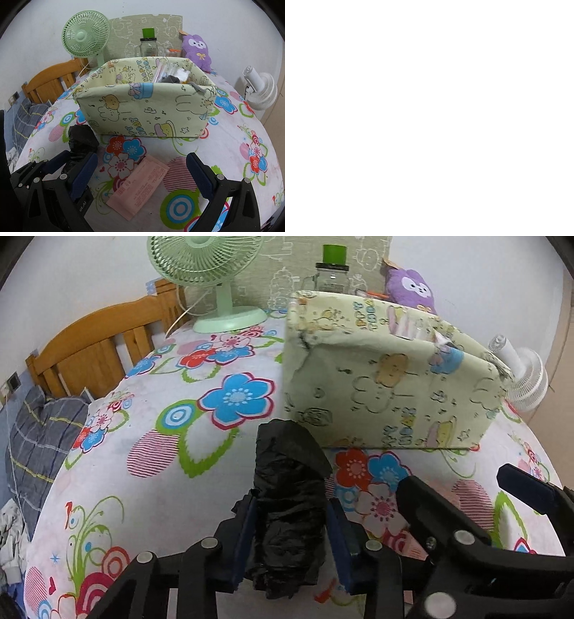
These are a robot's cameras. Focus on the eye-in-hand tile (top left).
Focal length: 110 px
I'm wondering how far the box at x=142, y=110 is from the green desk fan at x=83, y=36. (Unit: centimeters) A rough figure will do. -> 39 centimetres
what is distance of the green lid at x=148, y=33 to the camera
(Unit: centimeters) A rough figure will do. -> 34 centimetres
What distance is there between the flat pink packet at x=139, y=185 and the green lid at x=148, y=33? (Unit: centimeters) A rough figure will do. -> 49 centimetres
